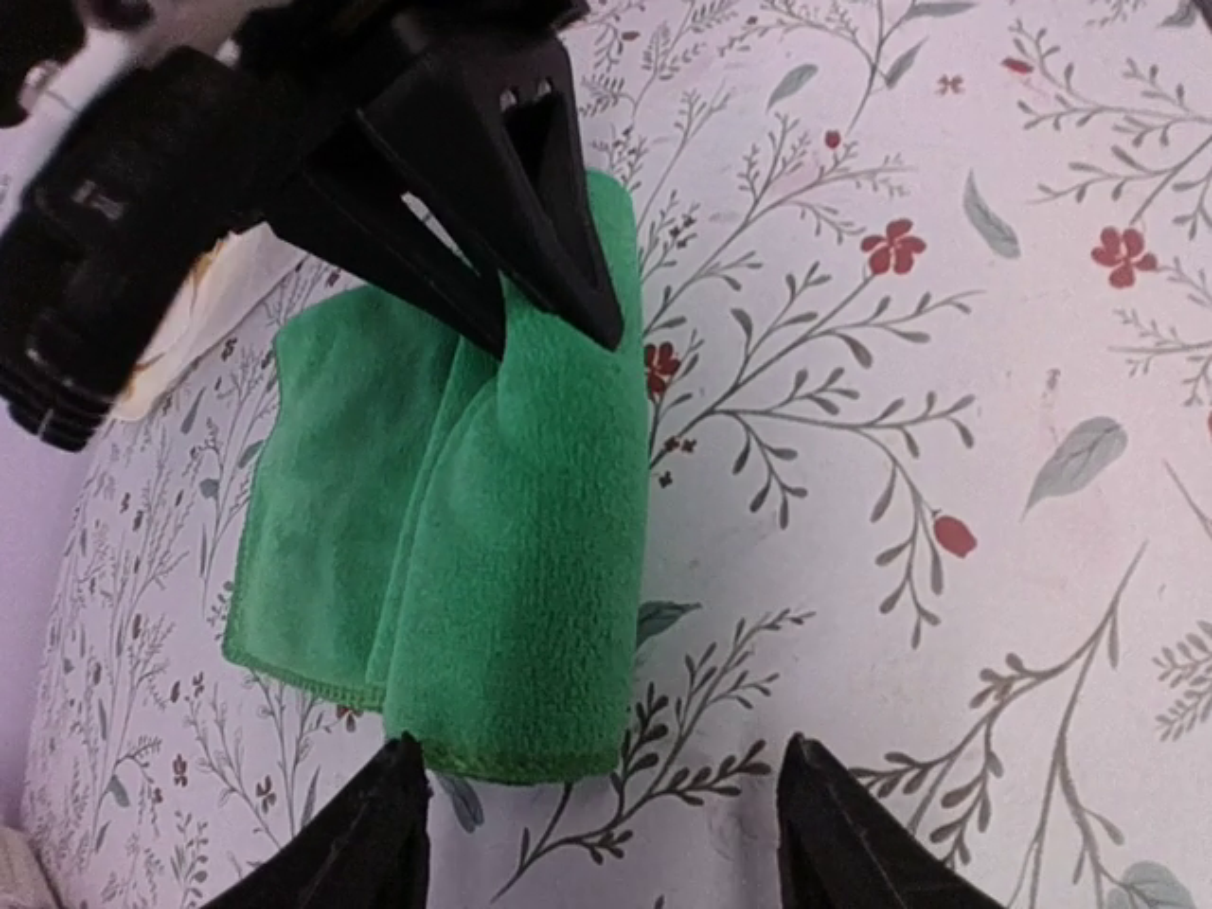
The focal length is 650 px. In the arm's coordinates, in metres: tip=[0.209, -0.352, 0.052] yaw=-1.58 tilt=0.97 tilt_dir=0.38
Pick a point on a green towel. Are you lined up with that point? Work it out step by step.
Green towel: at (440, 569)
Going straight down, the gripper lands at: (708, 754)
Offset right in the image ≈ -0.037 m
Offset up in the image ≈ 0.037 m
Image right, in the arm's axes = (cos(yaw), sin(yaw)) = (cos(-1.58), sin(-1.58)) = (-0.009, -1.000)
Image up, in the arm's axes = (-sin(yaw), cos(yaw)) = (1.000, -0.009)
Move = offset right * image right + offset up * image up = -0.037 * (-0.009, -1.000) + 0.037 * (1.000, -0.009) = (0.037, 0.037) m
Target = tip + move = (0.209, -0.352) + (0.037, 0.037) = (0.246, -0.315) m
Distance to move = sqrt(0.037^2 + 0.037^2) = 0.052 m
Lined up (within 0.02 m)? 0.052 >= 0.02, so no
